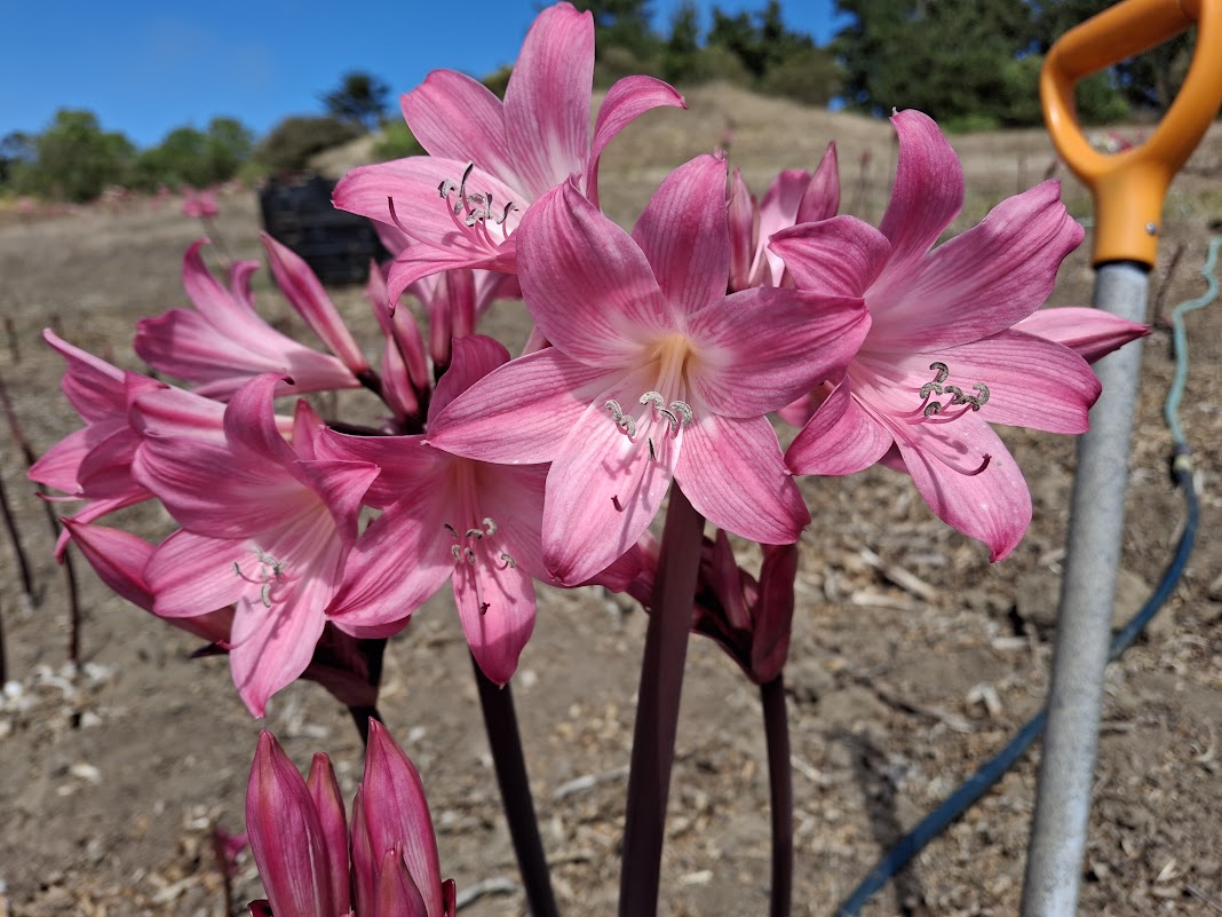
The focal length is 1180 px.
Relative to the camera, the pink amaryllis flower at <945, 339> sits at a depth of 269 mm.
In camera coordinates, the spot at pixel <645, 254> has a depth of 260 mm.
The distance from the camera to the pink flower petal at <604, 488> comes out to 260 mm.
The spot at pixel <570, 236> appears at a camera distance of 255 mm.
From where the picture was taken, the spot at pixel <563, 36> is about 273 mm away.
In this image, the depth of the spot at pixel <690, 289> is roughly 261 mm.
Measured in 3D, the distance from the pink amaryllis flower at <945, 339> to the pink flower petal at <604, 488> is 85 mm.
